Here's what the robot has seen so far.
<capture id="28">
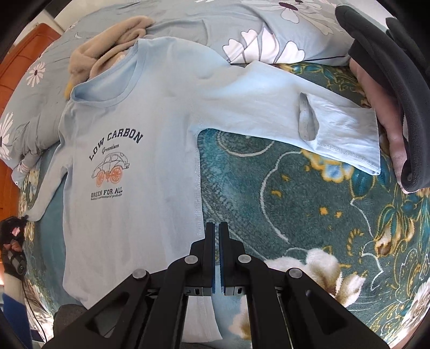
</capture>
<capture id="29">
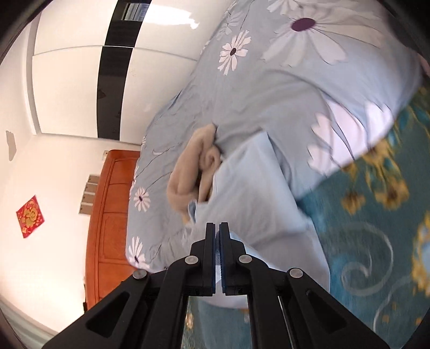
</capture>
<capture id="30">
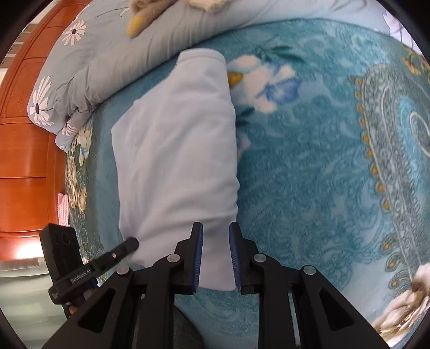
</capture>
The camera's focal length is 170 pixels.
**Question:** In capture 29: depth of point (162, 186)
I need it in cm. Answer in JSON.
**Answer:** {"answer_cm": 89.9}

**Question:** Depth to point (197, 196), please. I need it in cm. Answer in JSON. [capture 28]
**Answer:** {"answer_cm": 17.6}

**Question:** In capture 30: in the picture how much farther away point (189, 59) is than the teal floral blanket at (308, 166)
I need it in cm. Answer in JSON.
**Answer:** {"answer_cm": 2.1}

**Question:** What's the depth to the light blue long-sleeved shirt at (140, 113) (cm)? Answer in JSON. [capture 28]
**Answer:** {"answer_cm": 21.5}

